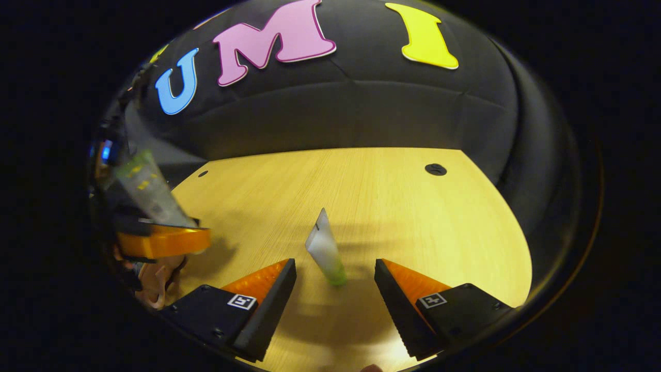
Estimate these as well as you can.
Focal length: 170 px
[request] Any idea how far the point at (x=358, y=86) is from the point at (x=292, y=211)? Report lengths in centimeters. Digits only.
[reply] 36.1
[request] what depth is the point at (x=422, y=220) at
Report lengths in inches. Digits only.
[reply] 9.2
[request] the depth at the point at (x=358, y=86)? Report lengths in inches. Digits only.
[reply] 12.6
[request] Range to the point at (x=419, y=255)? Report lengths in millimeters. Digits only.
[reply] 184
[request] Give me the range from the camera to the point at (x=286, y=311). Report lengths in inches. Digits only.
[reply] 5.7
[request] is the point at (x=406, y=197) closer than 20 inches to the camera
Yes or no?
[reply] yes
